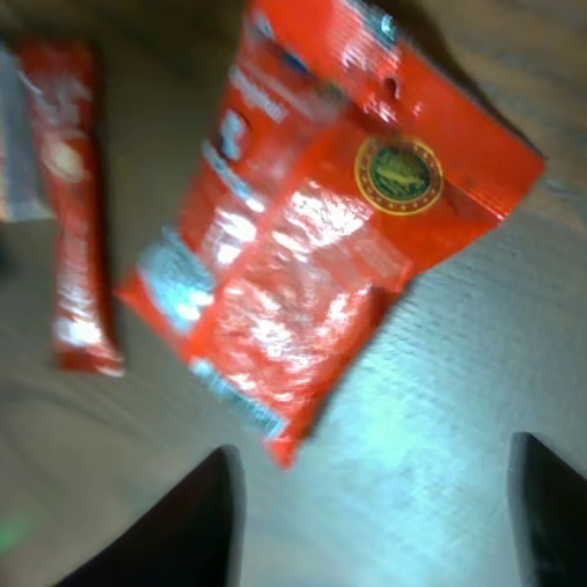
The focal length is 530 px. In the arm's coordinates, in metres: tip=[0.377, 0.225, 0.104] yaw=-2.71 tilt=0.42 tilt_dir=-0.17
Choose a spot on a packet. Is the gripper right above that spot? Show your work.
Packet: at (61, 74)
Where the gripper would land: (473, 328)
Offset right in the picture ≈ -0.181 m
Offset up in the picture ≈ 0.101 m
Picture right, in the arm's axes = (cos(yaw), sin(yaw)) = (cos(-2.71), sin(-2.71)) = (-0.908, -0.418)
Picture up, in the arm's axes = (-sin(yaw), cos(yaw)) = (0.418, -0.908)
Move = offset right × picture right + offset up × picture up = -0.181 × (-0.908, -0.418) + 0.101 × (0.418, -0.908) = (0.207, -0.016) m
New position = tip + move = (0.377, 0.225) + (0.207, -0.016) = (0.584, 0.209) m
Distance to move = √(0.207² + (-0.016)²) = 0.208 m
Lined up (within 0.02 m)? 0.208 ≥ 0.02, so no
